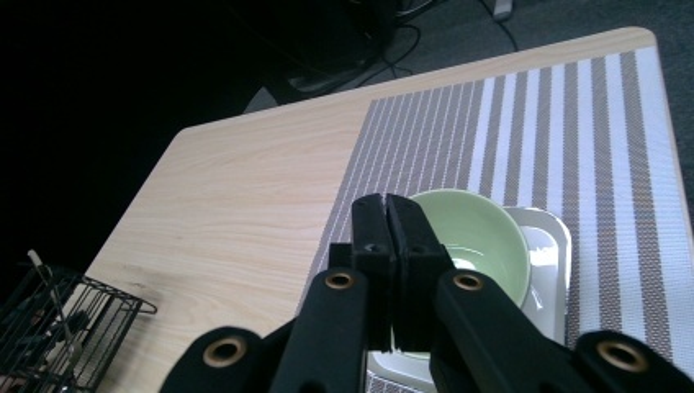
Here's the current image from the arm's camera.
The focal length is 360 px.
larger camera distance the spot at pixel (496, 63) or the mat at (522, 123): spot at pixel (496, 63)
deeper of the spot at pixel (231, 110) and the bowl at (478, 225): spot at pixel (231, 110)
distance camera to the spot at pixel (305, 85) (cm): 184.4
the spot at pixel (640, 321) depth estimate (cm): 22.5
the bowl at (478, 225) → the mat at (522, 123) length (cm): 14.9
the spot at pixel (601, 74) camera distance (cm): 33.8
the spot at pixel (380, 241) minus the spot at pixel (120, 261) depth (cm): -51.6
